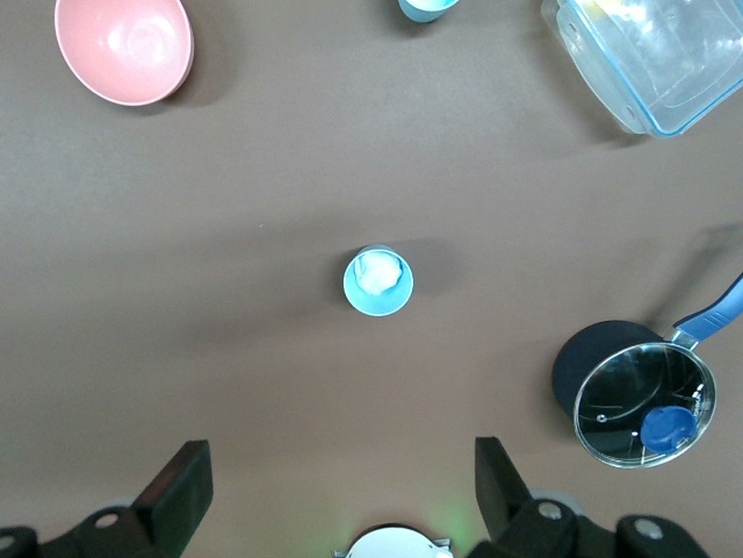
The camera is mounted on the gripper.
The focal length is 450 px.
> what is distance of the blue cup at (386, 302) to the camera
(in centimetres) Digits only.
54.6
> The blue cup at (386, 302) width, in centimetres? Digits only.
8.4
